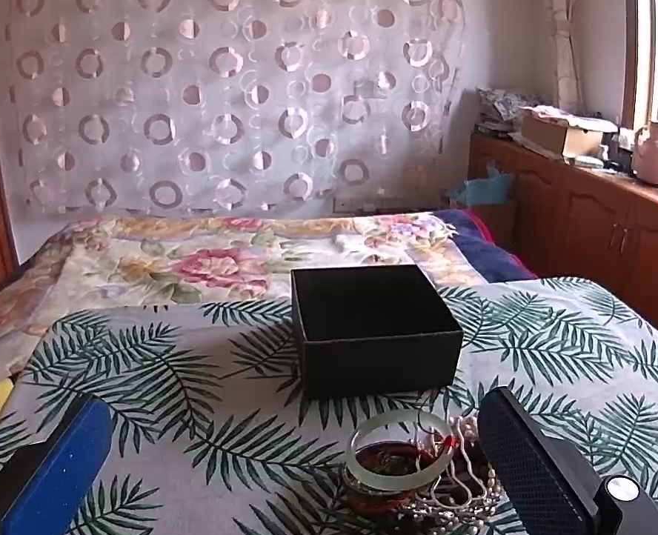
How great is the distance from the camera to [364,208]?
2352mm

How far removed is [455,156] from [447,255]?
116.0 cm

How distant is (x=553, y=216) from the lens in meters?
1.755

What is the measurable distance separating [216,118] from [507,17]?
1.659m

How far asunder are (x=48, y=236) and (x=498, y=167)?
2.305 meters

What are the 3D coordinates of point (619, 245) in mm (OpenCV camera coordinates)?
(1050, -77, 1400)

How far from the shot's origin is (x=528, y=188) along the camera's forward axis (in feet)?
6.244

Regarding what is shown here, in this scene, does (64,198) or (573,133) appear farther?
(64,198)

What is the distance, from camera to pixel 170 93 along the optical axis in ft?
6.295

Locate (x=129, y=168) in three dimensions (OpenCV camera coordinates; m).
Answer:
(-0.956, -0.480, 2.013)

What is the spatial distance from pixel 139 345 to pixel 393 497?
0.284 metres

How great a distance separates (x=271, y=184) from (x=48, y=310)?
1.479m

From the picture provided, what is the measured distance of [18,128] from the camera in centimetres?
177.6

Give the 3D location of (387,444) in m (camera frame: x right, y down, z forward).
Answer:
(0.042, 0.122, 0.298)

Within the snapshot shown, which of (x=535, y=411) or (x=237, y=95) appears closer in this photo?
(x=535, y=411)

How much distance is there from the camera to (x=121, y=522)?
0.232 m

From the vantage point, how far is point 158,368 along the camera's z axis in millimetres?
379

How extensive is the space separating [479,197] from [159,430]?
188.3 cm

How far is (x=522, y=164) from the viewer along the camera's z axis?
192.6 cm

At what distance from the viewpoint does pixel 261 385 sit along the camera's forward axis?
0.370 meters

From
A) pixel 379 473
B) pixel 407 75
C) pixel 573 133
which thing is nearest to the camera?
pixel 379 473

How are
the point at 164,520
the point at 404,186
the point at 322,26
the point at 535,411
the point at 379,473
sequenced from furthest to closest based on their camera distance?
the point at 404,186 → the point at 322,26 → the point at 535,411 → the point at 379,473 → the point at 164,520

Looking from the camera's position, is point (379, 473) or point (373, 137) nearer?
point (379, 473)
